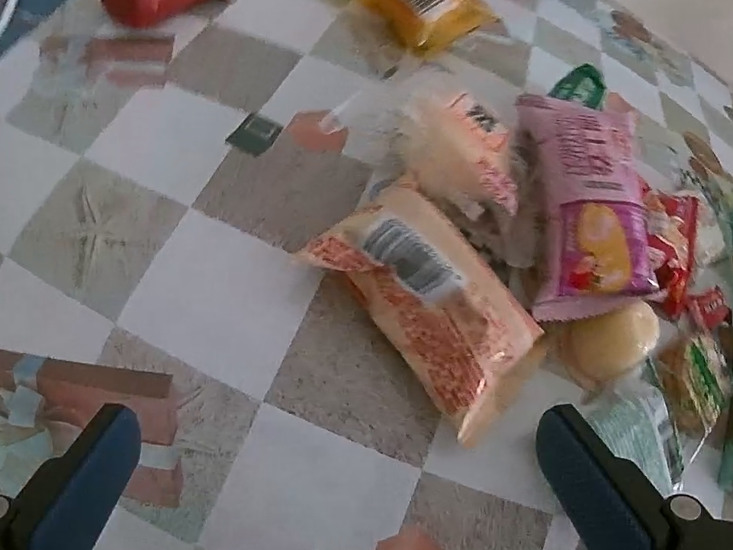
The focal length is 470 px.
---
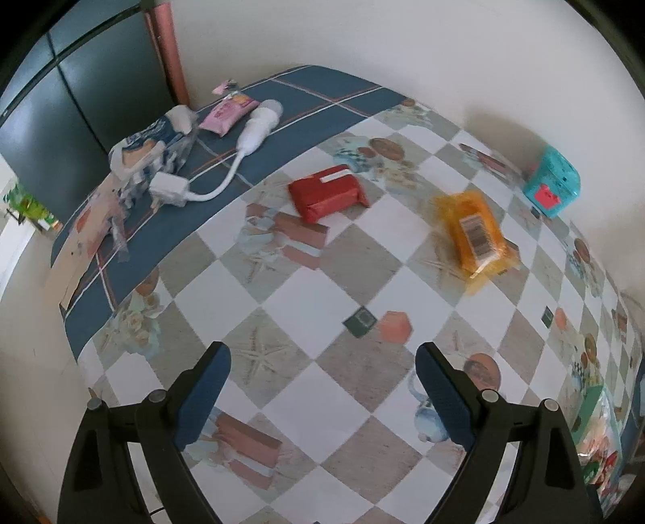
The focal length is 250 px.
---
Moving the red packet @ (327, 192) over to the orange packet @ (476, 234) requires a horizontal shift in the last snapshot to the right.
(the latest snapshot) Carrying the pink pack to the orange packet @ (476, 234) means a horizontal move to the right in the frame.
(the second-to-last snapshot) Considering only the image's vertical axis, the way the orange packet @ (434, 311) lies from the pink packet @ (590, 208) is down.
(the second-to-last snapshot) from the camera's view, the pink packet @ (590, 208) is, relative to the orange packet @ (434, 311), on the right.
